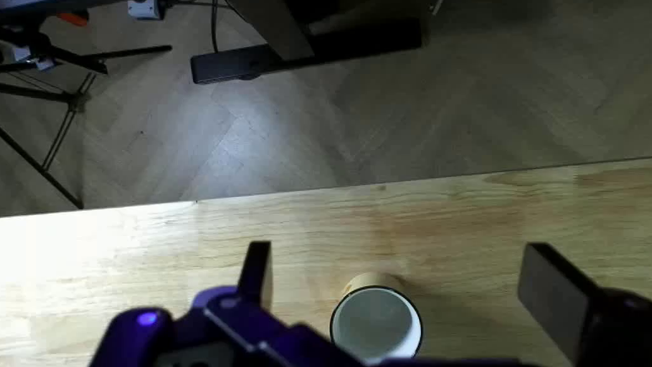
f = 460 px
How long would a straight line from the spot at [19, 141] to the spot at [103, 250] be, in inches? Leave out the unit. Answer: 38.3
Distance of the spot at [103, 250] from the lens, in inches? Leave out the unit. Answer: 23.4
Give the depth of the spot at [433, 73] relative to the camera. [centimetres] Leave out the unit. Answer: 122.2
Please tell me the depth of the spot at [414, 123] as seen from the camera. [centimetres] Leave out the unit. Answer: 123.0
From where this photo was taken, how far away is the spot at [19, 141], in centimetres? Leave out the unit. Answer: 133.1
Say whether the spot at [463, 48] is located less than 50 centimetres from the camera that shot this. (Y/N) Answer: N
